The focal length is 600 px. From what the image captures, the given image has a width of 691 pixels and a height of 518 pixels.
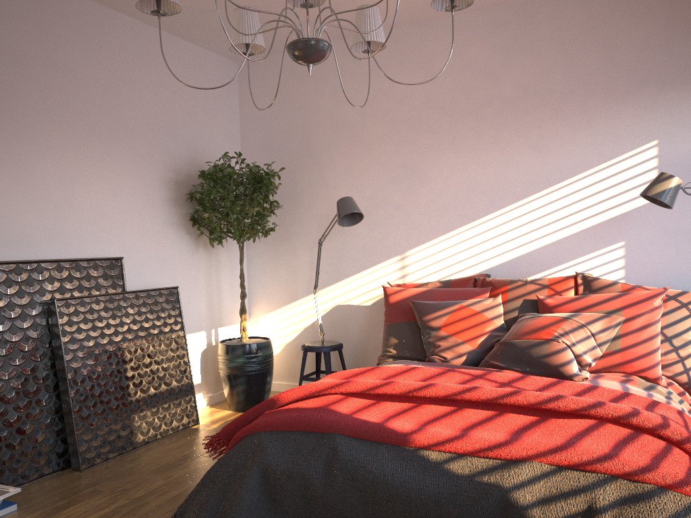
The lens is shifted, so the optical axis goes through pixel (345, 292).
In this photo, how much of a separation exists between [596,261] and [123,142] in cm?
334

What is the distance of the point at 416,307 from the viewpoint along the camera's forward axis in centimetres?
388

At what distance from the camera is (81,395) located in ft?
11.6

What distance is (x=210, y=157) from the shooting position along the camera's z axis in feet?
16.2

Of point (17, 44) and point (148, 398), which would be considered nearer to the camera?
point (17, 44)

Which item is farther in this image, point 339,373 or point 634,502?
point 339,373

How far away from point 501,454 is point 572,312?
65.8 inches

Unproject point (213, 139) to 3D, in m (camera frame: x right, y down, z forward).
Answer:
(-1.10, -1.27, 4.97)

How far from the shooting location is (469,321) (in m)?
3.72

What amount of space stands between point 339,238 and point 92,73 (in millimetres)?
2144

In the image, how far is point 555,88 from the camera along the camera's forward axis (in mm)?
4091

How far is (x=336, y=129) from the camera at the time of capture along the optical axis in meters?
4.87

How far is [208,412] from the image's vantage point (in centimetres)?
469

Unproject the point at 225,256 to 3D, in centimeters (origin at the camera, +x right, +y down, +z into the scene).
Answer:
(-103, -30, 511)

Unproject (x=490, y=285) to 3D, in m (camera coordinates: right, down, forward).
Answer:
(1.00, -0.04, 4.12)

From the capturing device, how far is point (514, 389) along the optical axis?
2.66 metres

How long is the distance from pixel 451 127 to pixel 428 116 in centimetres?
20

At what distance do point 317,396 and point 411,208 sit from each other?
7.28 ft

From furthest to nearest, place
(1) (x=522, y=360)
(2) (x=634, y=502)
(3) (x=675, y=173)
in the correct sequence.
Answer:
1. (3) (x=675, y=173)
2. (1) (x=522, y=360)
3. (2) (x=634, y=502)

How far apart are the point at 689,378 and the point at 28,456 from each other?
12.3ft

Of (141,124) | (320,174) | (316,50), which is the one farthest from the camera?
(320,174)

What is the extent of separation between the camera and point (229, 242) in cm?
516

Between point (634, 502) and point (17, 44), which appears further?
point (17, 44)
